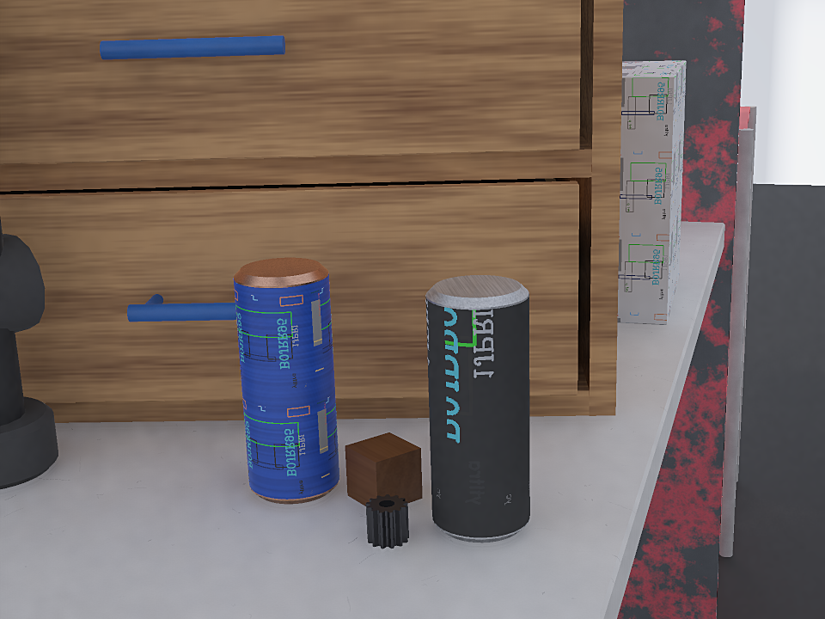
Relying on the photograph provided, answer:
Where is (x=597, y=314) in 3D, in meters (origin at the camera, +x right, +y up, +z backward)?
(0.121, -0.003, -0.761)

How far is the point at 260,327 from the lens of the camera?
633 millimetres

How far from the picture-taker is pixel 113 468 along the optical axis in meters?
0.721

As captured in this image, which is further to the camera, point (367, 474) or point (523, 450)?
point (367, 474)

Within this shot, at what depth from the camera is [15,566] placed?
23.80 inches

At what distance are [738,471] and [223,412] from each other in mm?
1658

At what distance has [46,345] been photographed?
30.38 inches

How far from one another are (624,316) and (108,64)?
477 mm

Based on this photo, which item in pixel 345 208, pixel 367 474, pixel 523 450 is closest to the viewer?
pixel 523 450

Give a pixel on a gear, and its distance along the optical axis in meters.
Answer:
(387, 521), 0.608 meters

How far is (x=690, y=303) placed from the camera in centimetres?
103.4

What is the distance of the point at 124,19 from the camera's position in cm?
71.0

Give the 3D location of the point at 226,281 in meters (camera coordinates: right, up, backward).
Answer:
(-0.121, 0.018, -0.754)

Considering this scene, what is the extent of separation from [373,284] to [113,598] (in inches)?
10.59

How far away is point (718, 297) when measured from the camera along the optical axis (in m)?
1.374

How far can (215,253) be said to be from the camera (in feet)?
2.457

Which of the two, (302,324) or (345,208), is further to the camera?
(345,208)

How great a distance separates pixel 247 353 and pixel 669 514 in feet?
3.124
